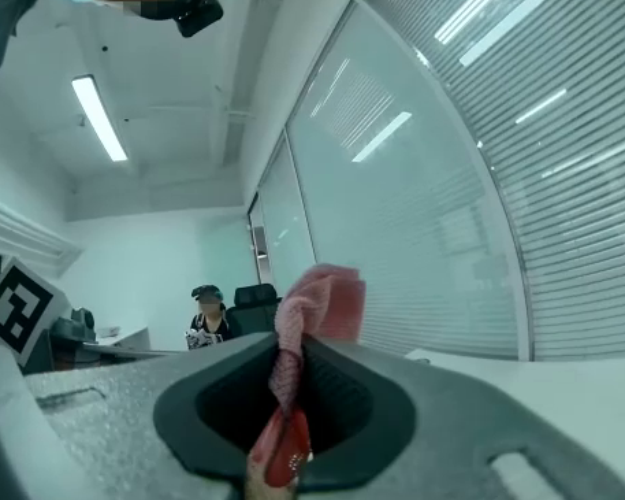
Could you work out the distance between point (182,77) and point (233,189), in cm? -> approx. 201.0 centimeters
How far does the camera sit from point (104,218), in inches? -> approx. 93.2 inches
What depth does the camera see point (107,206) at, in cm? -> approx. 241.0 centimeters
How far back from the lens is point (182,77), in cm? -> approx. 163.1 centimeters
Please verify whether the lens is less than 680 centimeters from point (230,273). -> yep
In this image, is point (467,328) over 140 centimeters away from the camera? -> nope
